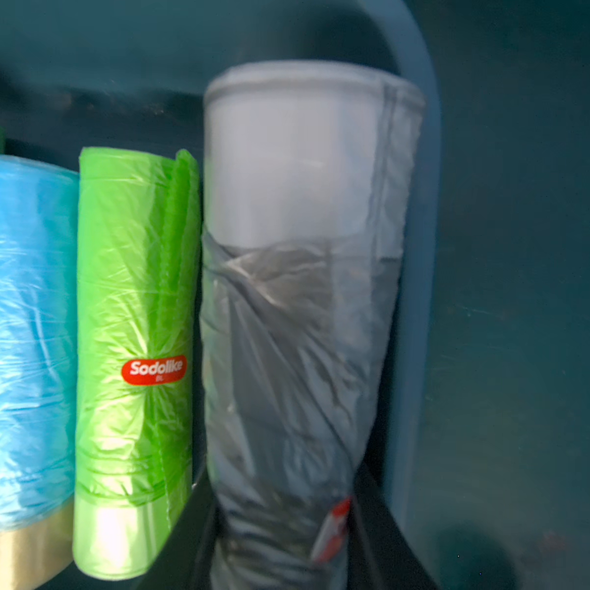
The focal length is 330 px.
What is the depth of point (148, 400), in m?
0.114
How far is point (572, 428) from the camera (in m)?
0.147
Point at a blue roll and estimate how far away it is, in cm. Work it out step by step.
Position in the image: (19, 195)
Edges: (16, 158), (20, 528)
Span in the image = √((20 − 16)² + (528 − 158)²) = 370 px
Physical span ≈ 12.2 cm
Distance from the camera = focal length × physical span ÷ span in the image = 330 × 12.2 ÷ 370 = 10.9 cm
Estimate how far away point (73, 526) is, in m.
0.129
